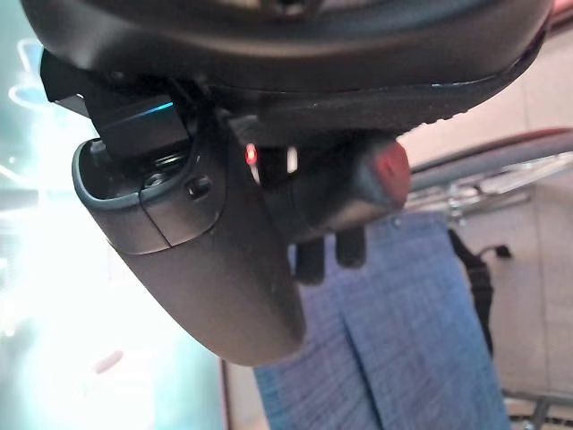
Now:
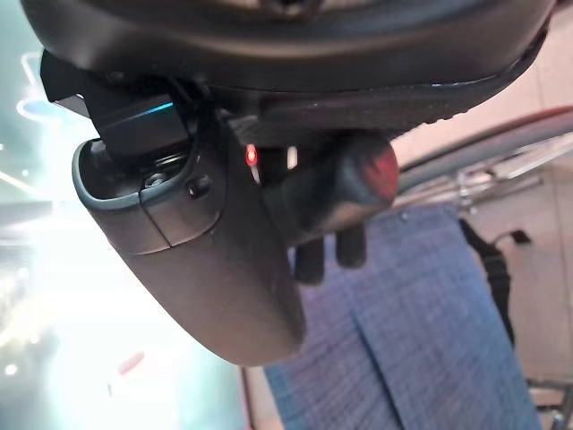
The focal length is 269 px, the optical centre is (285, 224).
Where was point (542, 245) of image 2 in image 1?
[523, 261]
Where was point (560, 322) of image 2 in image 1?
[536, 336]
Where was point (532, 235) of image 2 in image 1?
[514, 250]
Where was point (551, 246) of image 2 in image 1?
[532, 262]
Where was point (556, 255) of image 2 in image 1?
[535, 271]
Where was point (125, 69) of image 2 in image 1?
on the gripper
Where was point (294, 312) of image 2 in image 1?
on the gripper
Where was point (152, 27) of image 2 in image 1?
on the gripper
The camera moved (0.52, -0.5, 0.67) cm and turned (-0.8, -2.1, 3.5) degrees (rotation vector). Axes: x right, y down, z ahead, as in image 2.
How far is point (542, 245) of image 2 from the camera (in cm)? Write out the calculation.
Same point in image 1: (523, 261)
Lens distortion: small
Without the rotation = (523, 261) rotated by (0.8, 2.1, -3.5) degrees = (543, 243)
Shift in y = 243 - 245 = -2 px, too small to triangulate
Estimated depth ≈ 60.8 cm
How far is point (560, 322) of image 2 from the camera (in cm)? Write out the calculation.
Same point in image 1: (536, 336)
Lens distortion: small
Without the rotation = (536, 336) rotated by (0.8, 2.1, -3.5) degrees = (560, 319)
Shift in y = 319 - 322 = -3 px, too small to triangulate
Estimated depth ≈ 60.3 cm
